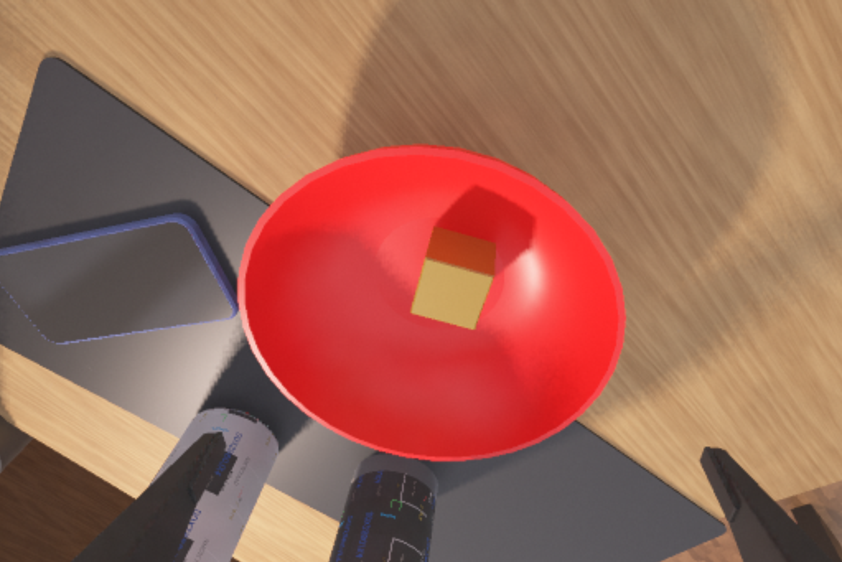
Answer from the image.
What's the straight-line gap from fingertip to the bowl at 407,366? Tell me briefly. Distance from the fingertips to the bowl at 407,366: 19.3 centimetres.
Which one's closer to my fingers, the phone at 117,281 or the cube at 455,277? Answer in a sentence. Measured against the phone at 117,281 and the cube at 455,277, the gripper tips sit closer to the cube.
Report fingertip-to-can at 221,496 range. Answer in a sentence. Measured at the fingertips, my distance to the can at 221,496 is 25.8 centimetres.
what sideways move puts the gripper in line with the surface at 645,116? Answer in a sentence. The lateral offset of the surface at 645,116 from the gripper fingertips is 8.0 centimetres right.
